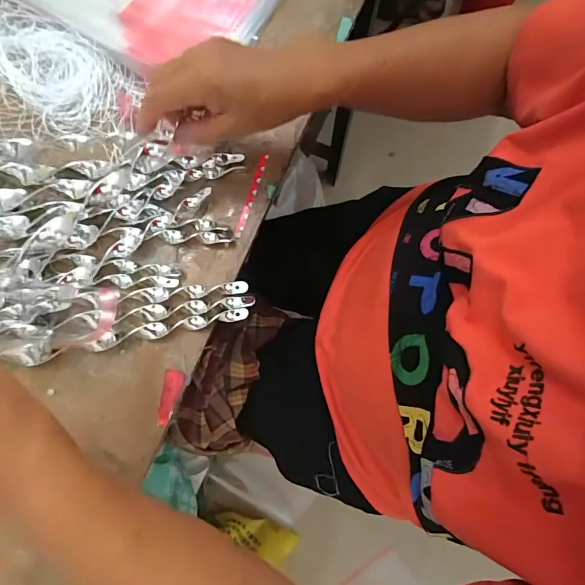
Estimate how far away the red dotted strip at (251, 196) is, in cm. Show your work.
Edges: (266, 154), (236, 237)
Actual size ≈ 8.5 cm
Size in pixels = √((266 - 236)² + (237 - 154)²) = 88 px
Focal length ≈ 410 px
Distance from the camera = focal length × actual size / size in pixels = 410 × 8.5 / 88 = 39.6 cm
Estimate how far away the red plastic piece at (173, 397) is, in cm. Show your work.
Edges: (176, 368), (165, 426)
Actual size ≈ 5.2 cm
Size in pixels = √((176 - 165)² + (426 - 368)²) = 59 px
Distance from the camera = focal length × actual size / size in pixels = 410 × 5.2 / 59 = 36.1 cm
